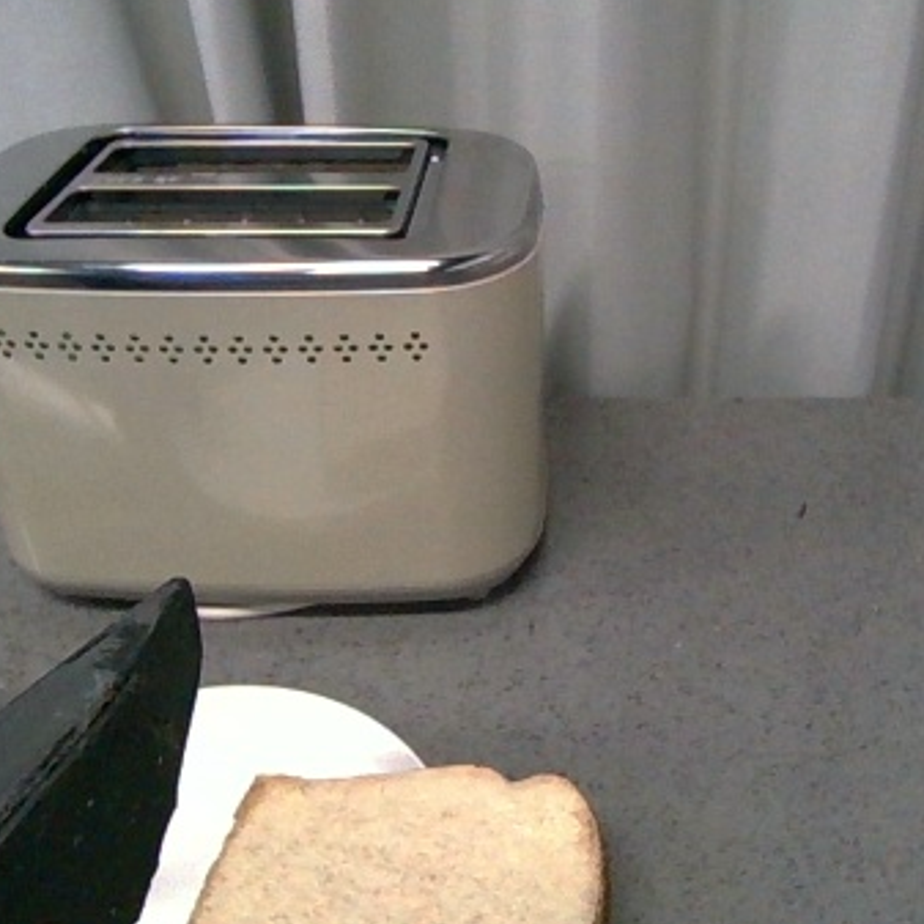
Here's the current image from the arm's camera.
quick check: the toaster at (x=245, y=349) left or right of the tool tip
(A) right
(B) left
(B) left
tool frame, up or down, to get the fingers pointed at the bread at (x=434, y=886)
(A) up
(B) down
(B) down
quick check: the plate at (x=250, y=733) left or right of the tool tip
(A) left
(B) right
(A) left
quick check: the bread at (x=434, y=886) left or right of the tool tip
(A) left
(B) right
(A) left
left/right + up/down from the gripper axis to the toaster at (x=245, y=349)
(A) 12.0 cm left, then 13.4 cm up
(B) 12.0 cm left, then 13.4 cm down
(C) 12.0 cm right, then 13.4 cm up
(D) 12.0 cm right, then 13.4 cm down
(B) 12.0 cm left, then 13.4 cm down
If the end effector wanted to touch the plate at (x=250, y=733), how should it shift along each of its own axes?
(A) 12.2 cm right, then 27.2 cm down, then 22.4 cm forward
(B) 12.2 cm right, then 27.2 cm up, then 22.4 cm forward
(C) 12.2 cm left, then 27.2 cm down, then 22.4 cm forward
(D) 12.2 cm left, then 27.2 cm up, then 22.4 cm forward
(C) 12.2 cm left, then 27.2 cm down, then 22.4 cm forward
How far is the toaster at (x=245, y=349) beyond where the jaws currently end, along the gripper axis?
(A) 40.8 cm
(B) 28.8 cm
(B) 28.8 cm
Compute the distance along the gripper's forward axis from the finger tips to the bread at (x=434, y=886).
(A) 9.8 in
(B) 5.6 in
(B) 5.6 in
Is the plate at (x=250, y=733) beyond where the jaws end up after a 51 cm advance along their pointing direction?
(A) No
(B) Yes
(A) No
